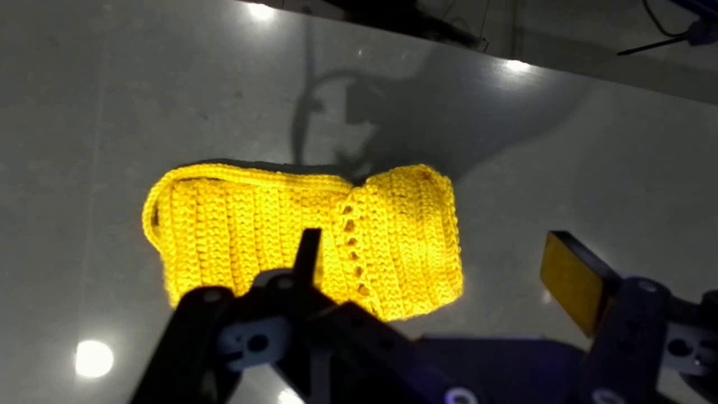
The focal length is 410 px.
(1) 210 millimeters: is the spot at (49, 87) farther than that from the camera?
Options: Yes | No
Solution: Yes
(2) 180 millimeters: is the spot at (22, 206) farther than that from the camera?
Options: No | Yes
Solution: Yes
(3) 500 millimeters: is the spot at (346, 237) farther than that from the camera?
Options: No | Yes
Solution: No
(4) 200 millimeters: is the spot at (640, 165) farther than that from the camera?
Options: No | Yes
Solution: Yes
(5) 75 millimeters: is the spot at (569, 291) farther than that from the camera?
Options: No | Yes
Solution: Yes
(6) 880 millimeters: is the spot at (110, 267) farther than that from the camera?
Options: Yes | No
Solution: No
